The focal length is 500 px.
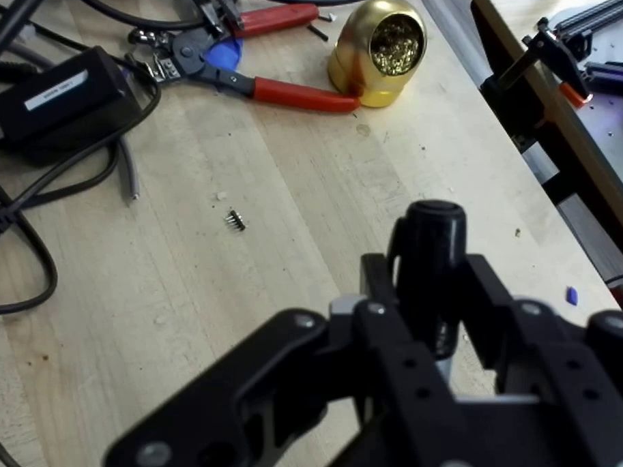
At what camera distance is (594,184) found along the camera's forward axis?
1.926 ft

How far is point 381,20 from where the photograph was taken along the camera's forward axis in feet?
1.19

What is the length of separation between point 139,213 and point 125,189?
0.75 inches

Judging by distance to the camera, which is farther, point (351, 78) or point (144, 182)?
point (351, 78)

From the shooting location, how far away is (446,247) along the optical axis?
0.510 feet

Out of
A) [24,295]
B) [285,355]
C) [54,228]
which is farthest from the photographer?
[54,228]

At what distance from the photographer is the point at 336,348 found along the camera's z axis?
0.391 ft

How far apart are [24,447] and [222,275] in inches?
5.23

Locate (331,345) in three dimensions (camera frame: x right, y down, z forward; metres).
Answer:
(0.005, 0.027, 0.121)

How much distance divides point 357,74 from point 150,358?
10.00 inches

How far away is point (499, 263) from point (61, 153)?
1.040ft

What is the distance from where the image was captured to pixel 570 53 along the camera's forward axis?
1.899ft

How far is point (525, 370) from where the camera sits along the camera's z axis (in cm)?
11.0

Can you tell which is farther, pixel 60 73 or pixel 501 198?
pixel 501 198

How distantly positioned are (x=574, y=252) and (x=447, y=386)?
0.38 metres

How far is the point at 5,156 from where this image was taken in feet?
1.01

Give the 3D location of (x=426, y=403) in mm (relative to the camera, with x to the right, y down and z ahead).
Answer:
(20, 29, 85)

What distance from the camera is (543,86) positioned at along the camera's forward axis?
59.5 centimetres

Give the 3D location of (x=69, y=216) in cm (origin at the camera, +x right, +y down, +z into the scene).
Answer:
(-14.4, -1.0, 30.5)

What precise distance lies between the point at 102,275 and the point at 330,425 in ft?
0.53

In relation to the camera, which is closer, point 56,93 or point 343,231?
point 56,93

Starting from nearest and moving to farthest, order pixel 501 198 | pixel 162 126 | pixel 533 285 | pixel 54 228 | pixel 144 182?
pixel 54 228 < pixel 144 182 < pixel 162 126 < pixel 533 285 < pixel 501 198

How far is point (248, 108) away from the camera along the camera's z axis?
378 millimetres
